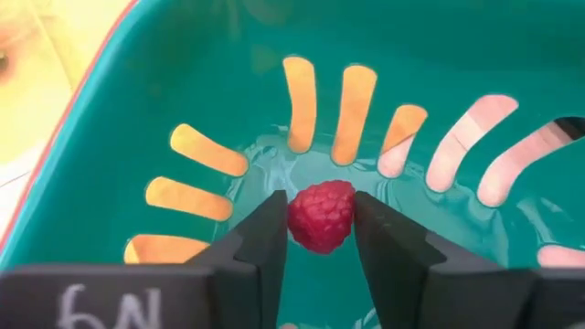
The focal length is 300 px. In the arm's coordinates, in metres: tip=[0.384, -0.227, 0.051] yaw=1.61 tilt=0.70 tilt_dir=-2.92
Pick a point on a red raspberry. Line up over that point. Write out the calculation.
Red raspberry: at (321, 214)
Where the gripper would land: (319, 214)
Gap right in the image: about 0.001 m
Gap up in the image: about -0.001 m
Image right, in the arm's axes = (cos(yaw), sin(yaw)) = (cos(1.61), sin(1.61)) = (-0.039, 0.999)
Image up, in the arm's axes = (-sin(yaw), cos(yaw)) = (-0.999, -0.039)
Move = gap right * image right + gap up * image up = 0.001 * (-0.039, 0.999) + (-0.001) * (-0.999, -0.039) = (0.001, 0.001) m
Goal = tip + move = (0.384, -0.227) + (0.001, 0.001) = (0.385, -0.226) m
Length of the move = sqrt(0.001^2 + 0.001^2) = 0.001 m
Lined up already (within 0.02 m)? 0.001 < 0.02, so yes
